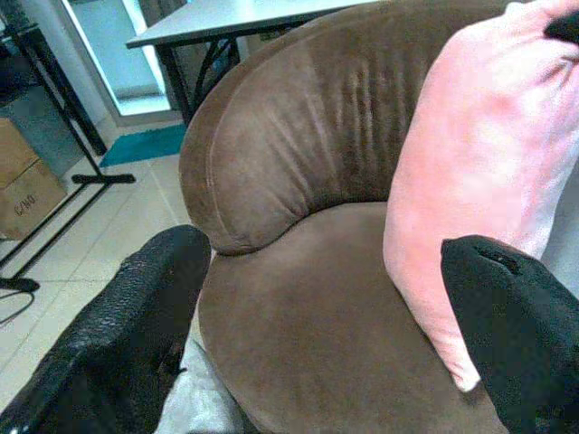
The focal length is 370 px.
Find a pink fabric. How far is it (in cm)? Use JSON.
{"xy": [491, 148], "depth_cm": 36.2}
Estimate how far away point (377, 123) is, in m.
0.726
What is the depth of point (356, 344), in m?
0.537
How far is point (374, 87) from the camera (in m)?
0.709
